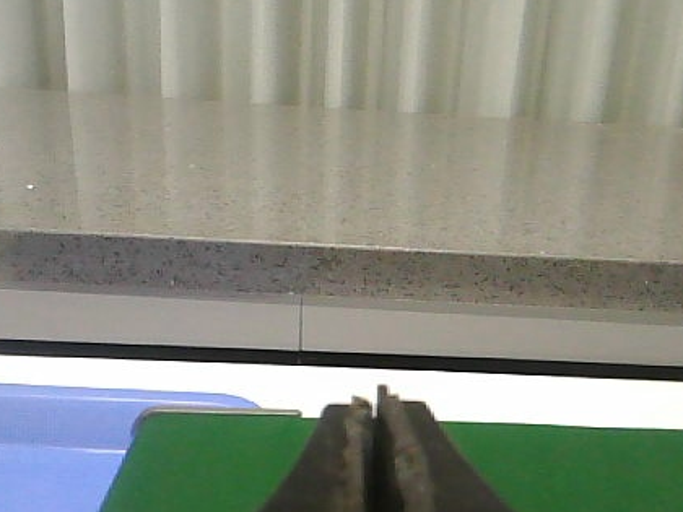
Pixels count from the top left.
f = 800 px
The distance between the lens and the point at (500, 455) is 37 cm.
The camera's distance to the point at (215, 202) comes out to 66 cm.
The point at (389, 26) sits 106 cm from the camera.
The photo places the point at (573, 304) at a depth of 58 cm.
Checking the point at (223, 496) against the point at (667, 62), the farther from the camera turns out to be the point at (667, 62).
